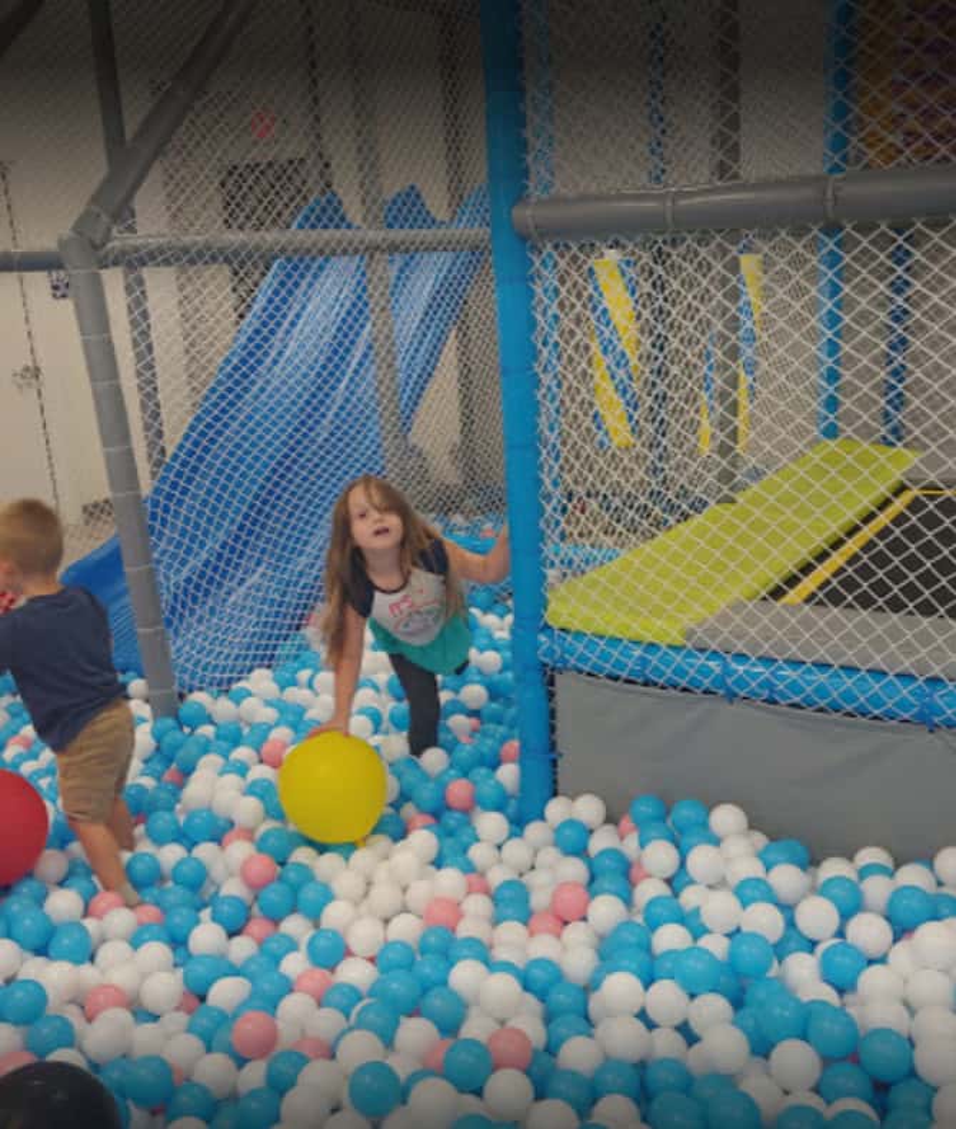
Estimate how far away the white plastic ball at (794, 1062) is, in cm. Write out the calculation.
Edges: (794, 1039), (794, 1093)
Actual size ≈ 8.5 cm
Size in the image = 1093 − 1039 = 54 px
Focal length ≈ 1140 px
Distance = focal length × actual size / size in the image = 1140 × 8.5 / 54 = 179.4 cm
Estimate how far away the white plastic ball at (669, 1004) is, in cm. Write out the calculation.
Edges: (666, 980), (666, 1027)
Actual size ≈ 8.1 cm
Size in the image = 1027 − 980 = 47 px
Distance = focal length × actual size / size in the image = 1140 × 8.1 / 47 = 196.5 cm
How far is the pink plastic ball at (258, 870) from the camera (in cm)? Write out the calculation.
Edges: (242, 882), (274, 860)
Actual size ≈ 8.4 cm
Size in the image = √((274 − 242)² + (882 − 860)²) = 39 px
Distance = focal length × actual size / size in the image = 1140 × 8.4 / 39 = 245.5 cm
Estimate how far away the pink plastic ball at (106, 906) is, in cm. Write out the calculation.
Edges: (86, 915), (118, 896)
Actual size ≈ 7.9 cm
Size in the image = √((118 − 86)² + (915 − 896)²) = 37 px
Distance = focal length × actual size / size in the image = 1140 × 7.9 / 37 = 243.4 cm
